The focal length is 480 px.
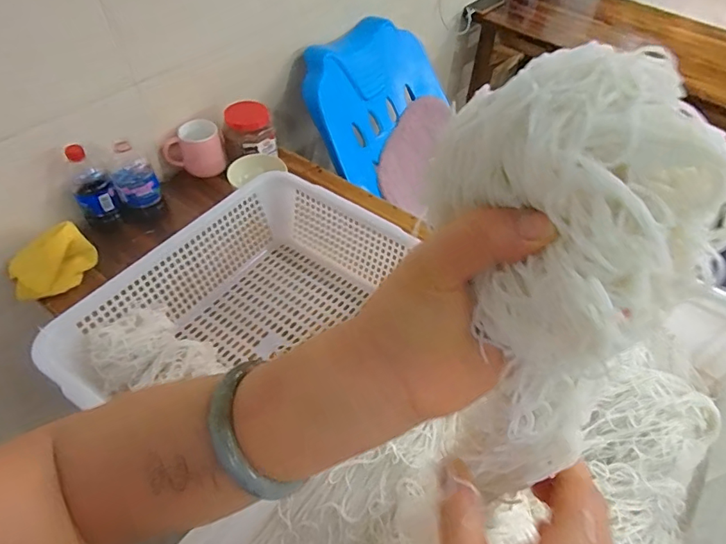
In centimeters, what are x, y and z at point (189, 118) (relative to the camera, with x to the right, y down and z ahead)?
(-36.2, -32.1, 103.2)

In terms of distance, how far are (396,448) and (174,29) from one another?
2.915 feet

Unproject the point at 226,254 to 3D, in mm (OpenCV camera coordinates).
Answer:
(-239, -30, 862)

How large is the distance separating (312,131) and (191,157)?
44.5 centimetres

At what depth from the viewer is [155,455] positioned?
24.8 centimetres

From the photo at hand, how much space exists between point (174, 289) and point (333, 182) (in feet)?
1.472

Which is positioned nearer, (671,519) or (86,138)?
(671,519)

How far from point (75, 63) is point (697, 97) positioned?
1.626 m

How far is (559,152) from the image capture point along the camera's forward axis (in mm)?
161

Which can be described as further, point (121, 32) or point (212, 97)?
point (212, 97)

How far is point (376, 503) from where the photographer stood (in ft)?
1.788

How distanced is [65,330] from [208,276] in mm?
231

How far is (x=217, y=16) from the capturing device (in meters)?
1.042

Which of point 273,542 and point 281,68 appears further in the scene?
point 281,68

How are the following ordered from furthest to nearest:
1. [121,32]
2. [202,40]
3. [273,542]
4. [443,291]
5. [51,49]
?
[202,40] > [121,32] > [51,49] > [273,542] > [443,291]

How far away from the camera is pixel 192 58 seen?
1.003 meters

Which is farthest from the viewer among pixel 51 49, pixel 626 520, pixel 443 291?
pixel 51 49

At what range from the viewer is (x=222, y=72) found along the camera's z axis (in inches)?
43.98

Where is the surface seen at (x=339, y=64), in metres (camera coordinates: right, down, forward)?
(-0.056, -0.514, 1.200)

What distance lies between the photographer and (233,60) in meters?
1.108

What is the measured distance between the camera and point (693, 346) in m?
0.708

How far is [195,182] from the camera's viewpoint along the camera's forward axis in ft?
3.518

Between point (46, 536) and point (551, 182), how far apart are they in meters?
0.278
